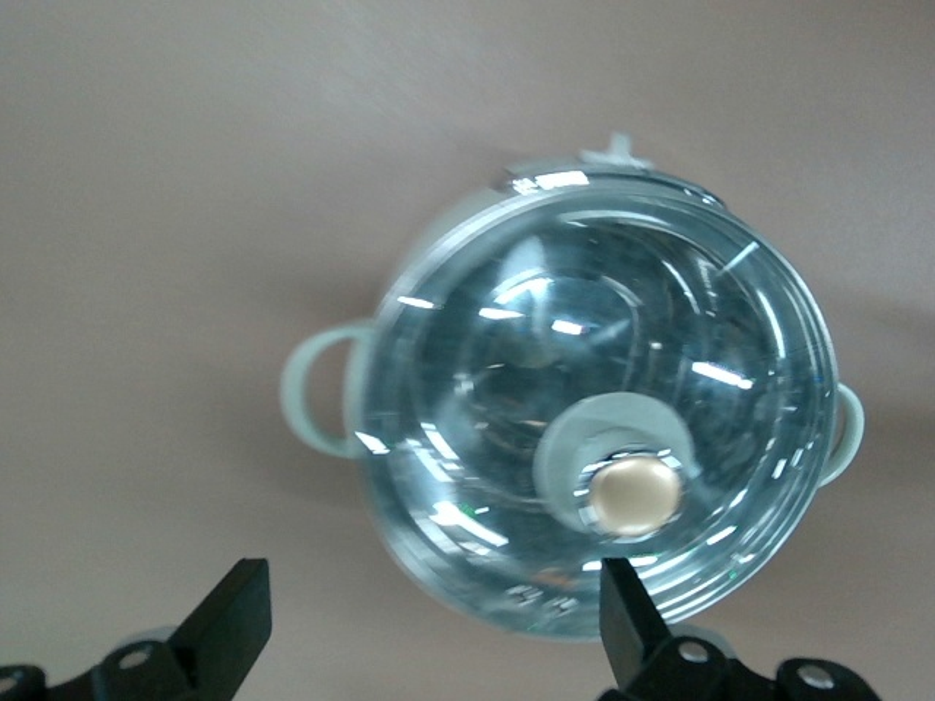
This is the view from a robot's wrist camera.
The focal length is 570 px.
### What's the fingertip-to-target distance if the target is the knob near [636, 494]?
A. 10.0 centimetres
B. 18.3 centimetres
A.

